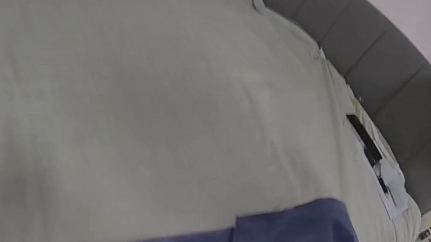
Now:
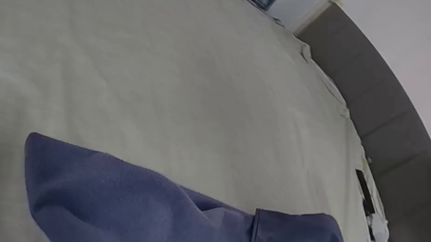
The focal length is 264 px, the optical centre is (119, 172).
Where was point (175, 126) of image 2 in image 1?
[38, 163]
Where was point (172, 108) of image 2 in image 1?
[35, 141]
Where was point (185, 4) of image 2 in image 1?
[79, 1]
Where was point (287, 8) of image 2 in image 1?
out of view
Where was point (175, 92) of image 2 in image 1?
[42, 118]
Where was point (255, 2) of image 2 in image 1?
out of view
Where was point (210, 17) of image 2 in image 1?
[115, 3]
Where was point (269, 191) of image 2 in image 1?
[205, 197]
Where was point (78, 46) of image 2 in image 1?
out of view
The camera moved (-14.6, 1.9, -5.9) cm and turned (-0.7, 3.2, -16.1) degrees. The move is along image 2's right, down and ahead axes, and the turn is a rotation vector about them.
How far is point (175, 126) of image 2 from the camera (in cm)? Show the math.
In image 1: (38, 163)
Lens distortion: small
Without the rotation = (38, 163) rotated by (0.7, -3.2, 16.1) degrees = (28, 135)
Parallax in x = 28 − 175 = -147 px
Pixels from centre = 28 − 119 = -91 px
Depth = (focal length × move right − pixels from centre × move ahead) ÷ parallax = (264 × (-14.6) − (-91) × (-5.9)) ÷ (-147) = (-3854.4 − 536.9) ÷ (-147) = -4391.3 ÷ (-147) = 29.9 cm
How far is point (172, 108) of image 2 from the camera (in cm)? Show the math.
In image 1: (35, 141)
Lens distortion: small
Without the rotation = (35, 141) rotated by (0.7, -3.2, 16.1) degrees = (31, 113)
Parallax in x = 31 − 172 = -141 px
Pixels from centre = 31 − 119 = -88 px
Depth = (focal length × move right − pixels from centre × move ahead) ÷ parallax = (264 × (-14.6) − (-88) × (-5.9)) ÷ (-141) = (-3854.4 − 519.2) ÷ (-141) = -4373.6 ÷ (-141) = 31.0 cm
